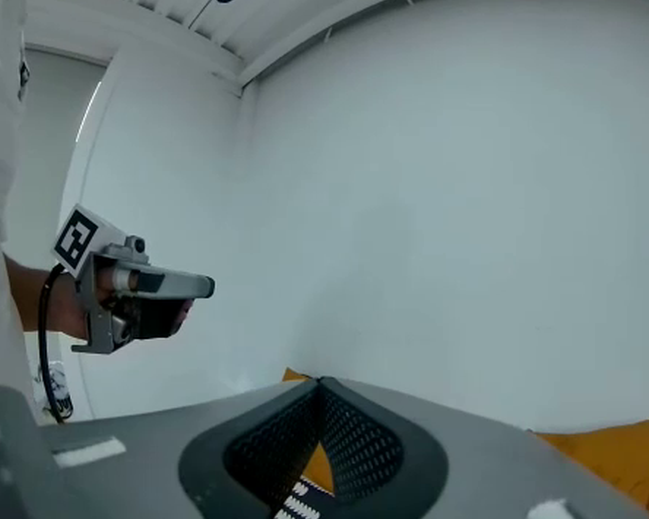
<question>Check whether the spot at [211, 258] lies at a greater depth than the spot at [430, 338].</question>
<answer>Yep.</answer>
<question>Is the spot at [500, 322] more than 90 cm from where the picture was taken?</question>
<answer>Nope.</answer>
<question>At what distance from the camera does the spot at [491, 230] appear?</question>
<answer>~67.2 cm.</answer>
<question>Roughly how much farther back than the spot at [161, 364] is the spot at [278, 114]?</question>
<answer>~34.3 cm.</answer>
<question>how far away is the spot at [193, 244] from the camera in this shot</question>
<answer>~135.0 cm.</answer>
